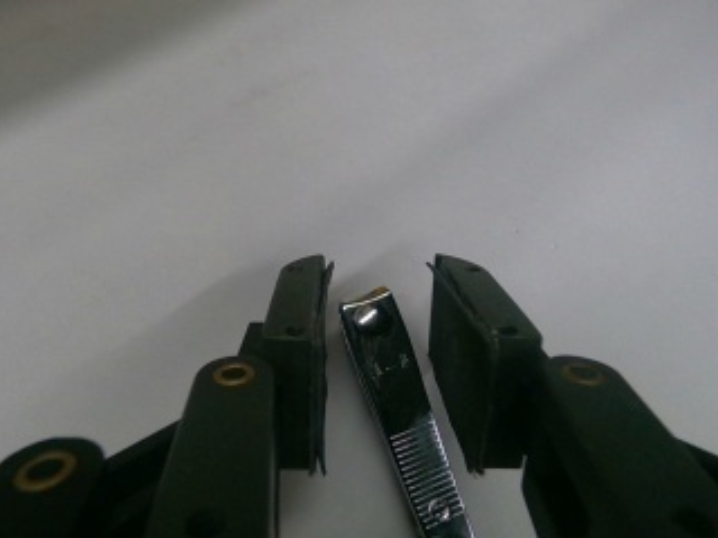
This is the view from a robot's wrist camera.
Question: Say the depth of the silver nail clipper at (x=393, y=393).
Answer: Around 9.4 centimeters

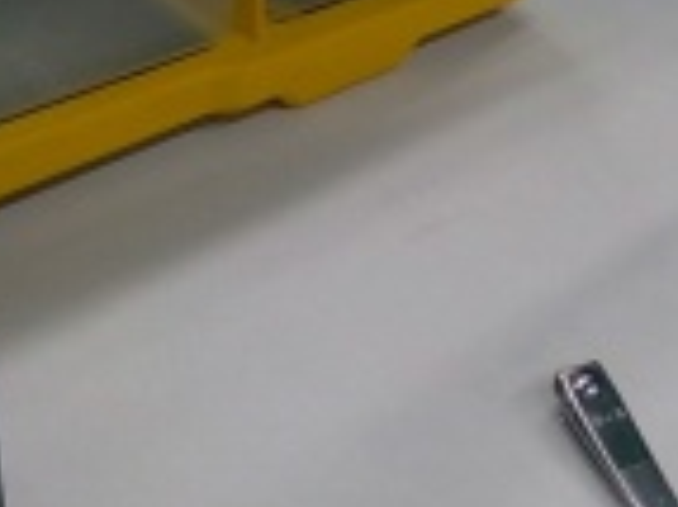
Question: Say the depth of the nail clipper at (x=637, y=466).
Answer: Around 23.0 centimeters

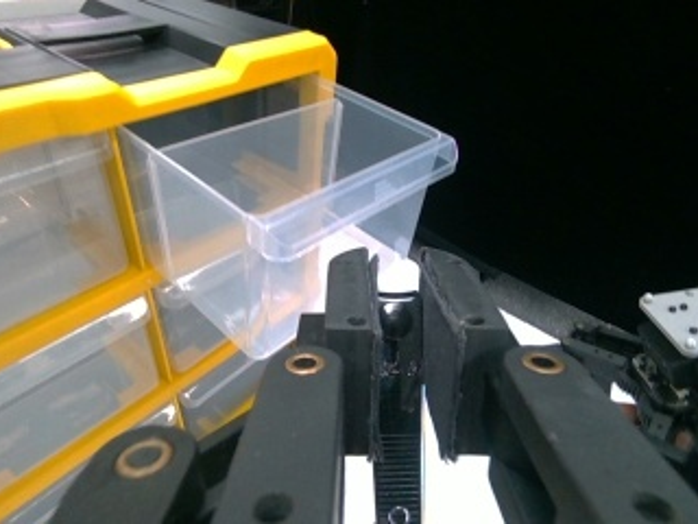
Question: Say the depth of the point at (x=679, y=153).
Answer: Around 105.1 centimeters

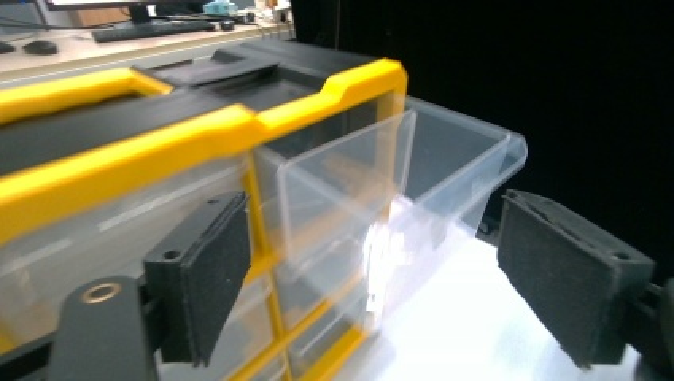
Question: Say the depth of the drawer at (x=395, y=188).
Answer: Around 26.6 centimeters

